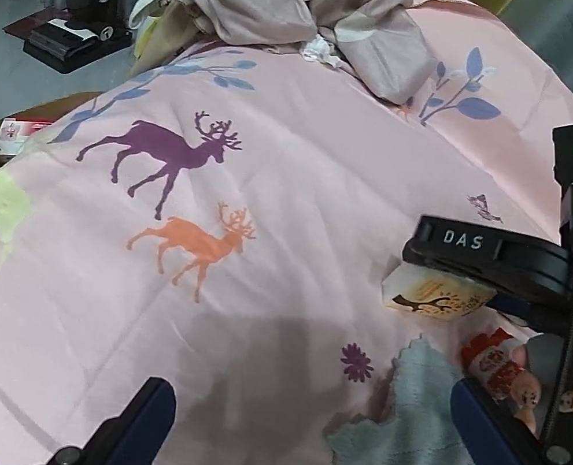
**Question:** I'd like the distance from the camera to the point at column 466, row 127.
A. 48.8 centimeters
B. 289.8 centimeters
C. 160.0 centimeters
D. 88.3 centimeters
**Answer:** A

**Question:** I'd like the distance from the camera to the point at column 496, row 202.
A. 41.9 centimeters
B. 61.5 centimeters
C. 28.6 centimeters
D. 19.5 centimeters
**Answer:** A

**Question:** I'd like the distance from the camera to the point at column 285, row 395.
A. 9.7 centimeters
B. 63.2 centimeters
C. 33.8 centimeters
D. 18.1 centimeters
**Answer:** D

**Question:** I'd like the distance from the camera to the point at column 78, row 43.
A. 83.3 centimeters
B. 49.7 centimeters
**Answer:** A

**Question:** I'd like the distance from the camera to the point at column 479, row 409.
A. 12.4 centimeters
B. 29.5 centimeters
C. 8.0 centimeters
D. 19.1 centimeters
**Answer:** C

**Question:** I'd like the distance from the camera to the point at column 148, row 19.
A. 227.6 centimeters
B. 104.7 centimeters
C. 48.2 centimeters
**Answer:** C

**Question:** How far back from the lens is the point at column 177, row 69?
A. 31.6 centimeters
B. 16.1 centimeters
**Answer:** A

**Question:** Quick check: how far is the point at column 285, row 395 from the point at column 479, row 409?
A. 3.2 centimeters
B. 6.2 centimeters
C. 12.2 centimeters
D. 1.6 centimeters
**Answer:** C

